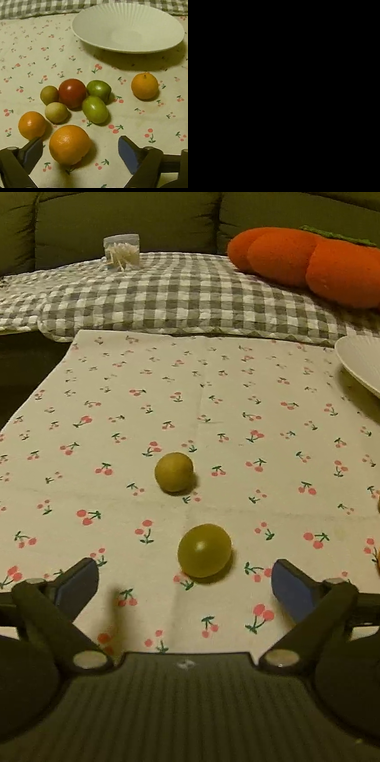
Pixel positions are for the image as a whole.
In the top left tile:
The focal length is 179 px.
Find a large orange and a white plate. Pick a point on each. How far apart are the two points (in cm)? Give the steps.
Large orange: at (69, 144), depth ≈ 16.4 cm
White plate: at (150, 27), depth ≈ 33.4 cm
Gap across the image ≈ 24.6 cm
Depth gap = 33.4 − 16.4 = 17.0 cm
Total distance = √(gap across the image² + depth gap²) = √(24.6² + 17.0²) = 29.9 cm
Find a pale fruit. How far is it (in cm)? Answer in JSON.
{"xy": [56, 112], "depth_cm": 21.0}
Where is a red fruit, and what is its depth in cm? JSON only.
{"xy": [72, 93], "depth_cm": 21.7}
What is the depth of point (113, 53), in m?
0.304
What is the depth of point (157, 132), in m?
0.193
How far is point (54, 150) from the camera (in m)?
0.169
